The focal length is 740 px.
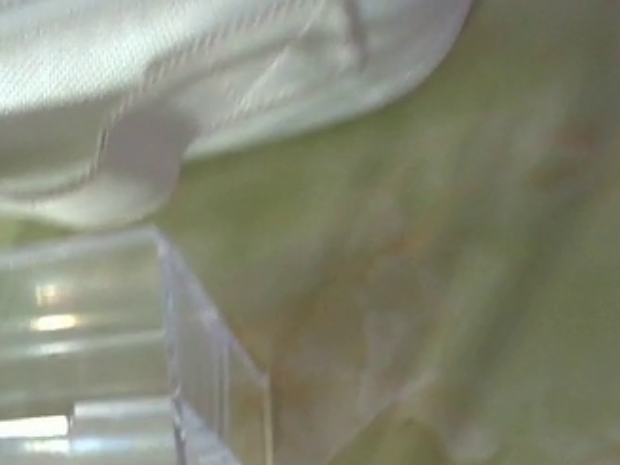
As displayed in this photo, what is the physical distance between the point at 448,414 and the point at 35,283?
0.126 meters

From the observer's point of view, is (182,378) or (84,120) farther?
(84,120)

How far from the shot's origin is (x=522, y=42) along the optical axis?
20.6 cm

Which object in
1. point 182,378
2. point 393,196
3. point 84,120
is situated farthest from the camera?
point 393,196

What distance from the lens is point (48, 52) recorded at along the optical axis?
15.1cm

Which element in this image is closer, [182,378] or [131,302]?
[182,378]

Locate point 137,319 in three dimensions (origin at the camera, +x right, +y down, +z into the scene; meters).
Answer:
(-0.049, 0.025, 0.207)

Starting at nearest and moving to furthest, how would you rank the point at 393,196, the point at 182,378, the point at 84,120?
the point at 182,378 → the point at 84,120 → the point at 393,196

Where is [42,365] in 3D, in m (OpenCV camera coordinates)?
(-0.079, 0.039, 0.209)

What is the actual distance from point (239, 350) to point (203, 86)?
2.80 inches

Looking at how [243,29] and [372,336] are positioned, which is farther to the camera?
[372,336]

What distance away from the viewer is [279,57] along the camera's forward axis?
168mm

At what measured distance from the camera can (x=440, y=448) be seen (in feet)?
0.588

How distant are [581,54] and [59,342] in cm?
16.1

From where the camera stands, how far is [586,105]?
0.649 feet

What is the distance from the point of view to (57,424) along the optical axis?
202mm

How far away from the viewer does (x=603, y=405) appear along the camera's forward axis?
175mm

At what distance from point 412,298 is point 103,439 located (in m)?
0.093

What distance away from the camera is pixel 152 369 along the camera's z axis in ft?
0.657

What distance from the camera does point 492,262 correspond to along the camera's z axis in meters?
0.191

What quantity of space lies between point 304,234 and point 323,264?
0.010 m

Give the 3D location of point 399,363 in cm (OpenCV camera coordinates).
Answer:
(2.2, 3.3, 18.8)

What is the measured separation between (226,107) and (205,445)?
80 millimetres
